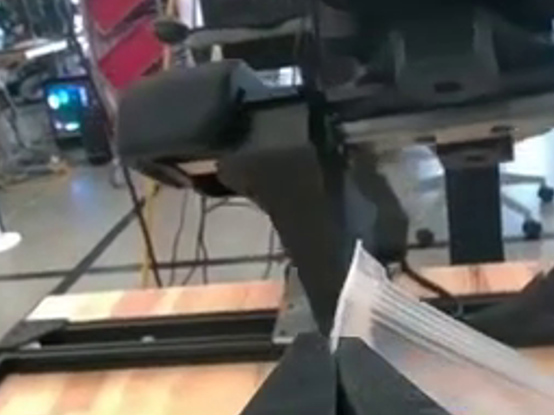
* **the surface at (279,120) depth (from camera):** 19 centimetres
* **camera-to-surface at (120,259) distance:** 312 centimetres
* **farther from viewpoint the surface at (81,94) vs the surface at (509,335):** The surface at (81,94)
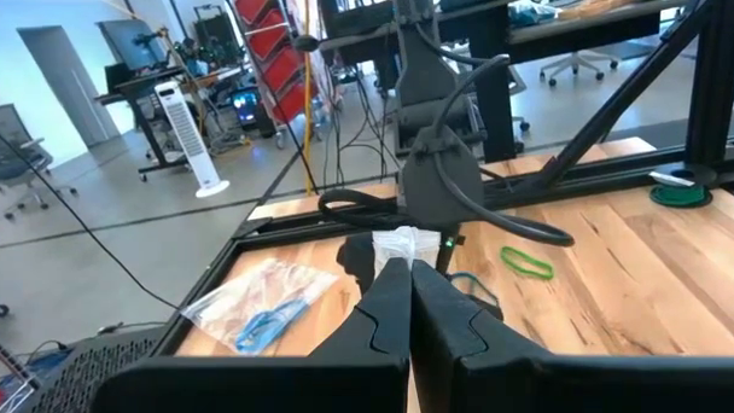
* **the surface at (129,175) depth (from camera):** 470 centimetres
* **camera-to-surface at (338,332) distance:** 7 centimetres
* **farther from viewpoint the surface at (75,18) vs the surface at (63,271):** The surface at (75,18)
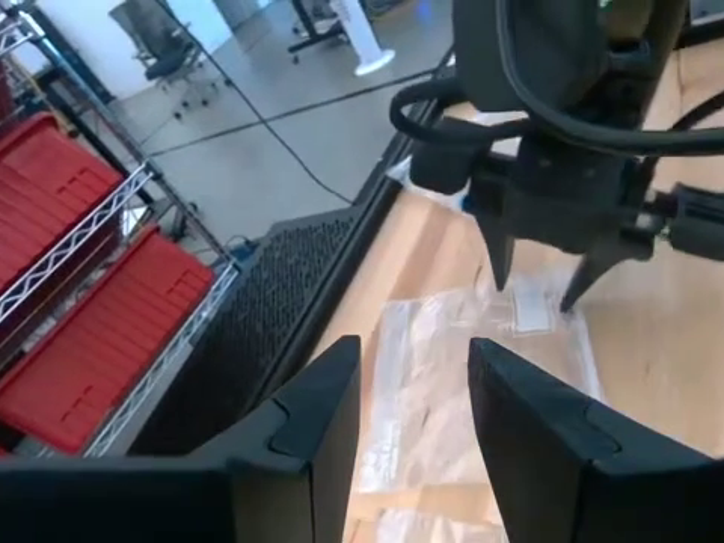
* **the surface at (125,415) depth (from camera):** 109 centimetres
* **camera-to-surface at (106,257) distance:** 120 centimetres
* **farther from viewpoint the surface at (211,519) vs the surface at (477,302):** The surface at (477,302)
